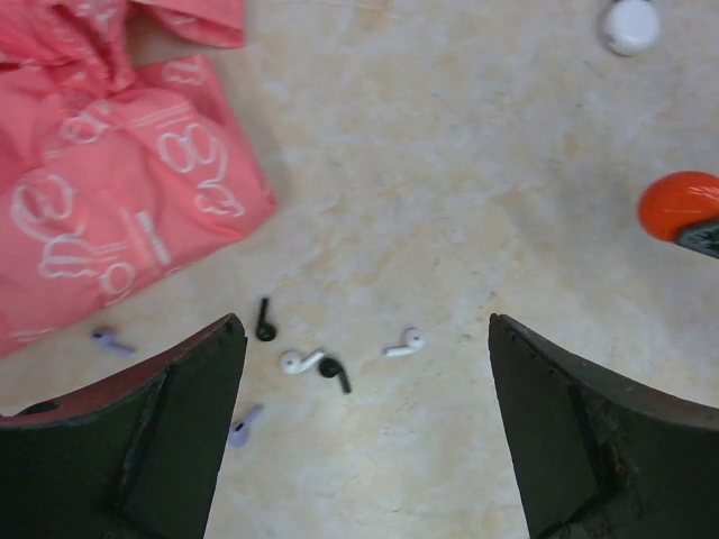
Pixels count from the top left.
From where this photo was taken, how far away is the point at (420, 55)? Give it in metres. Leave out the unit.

0.374

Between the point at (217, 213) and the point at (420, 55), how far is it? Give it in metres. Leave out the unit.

0.220

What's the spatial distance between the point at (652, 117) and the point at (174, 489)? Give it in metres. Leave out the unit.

0.469

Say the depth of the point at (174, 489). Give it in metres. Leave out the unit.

0.096

